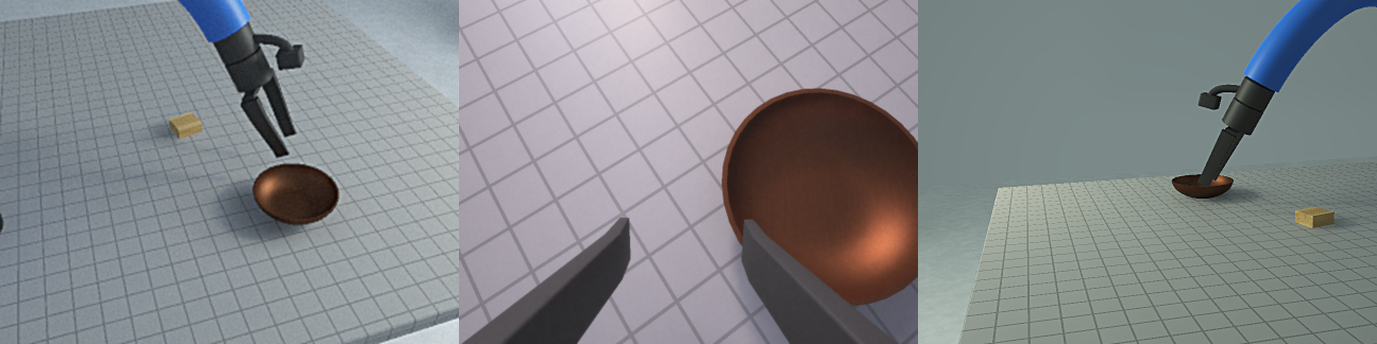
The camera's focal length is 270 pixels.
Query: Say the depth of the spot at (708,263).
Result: 175 millimetres.
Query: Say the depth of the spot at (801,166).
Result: 190 millimetres.
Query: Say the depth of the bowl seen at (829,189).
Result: 186 millimetres.
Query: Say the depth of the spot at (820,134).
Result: 191 millimetres.
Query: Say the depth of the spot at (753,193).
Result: 182 millimetres.
